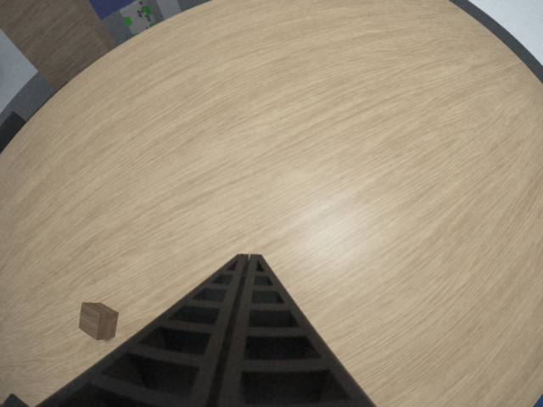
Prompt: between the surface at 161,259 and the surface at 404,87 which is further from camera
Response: surface at 404,87

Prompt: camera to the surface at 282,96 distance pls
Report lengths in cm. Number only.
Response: 27

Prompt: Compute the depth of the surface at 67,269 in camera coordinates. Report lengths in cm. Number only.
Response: 23

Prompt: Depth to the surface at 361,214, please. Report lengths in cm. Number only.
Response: 22

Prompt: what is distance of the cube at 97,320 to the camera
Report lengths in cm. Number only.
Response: 17

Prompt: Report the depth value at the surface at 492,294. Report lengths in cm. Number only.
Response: 17

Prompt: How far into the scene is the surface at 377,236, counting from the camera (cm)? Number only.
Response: 21

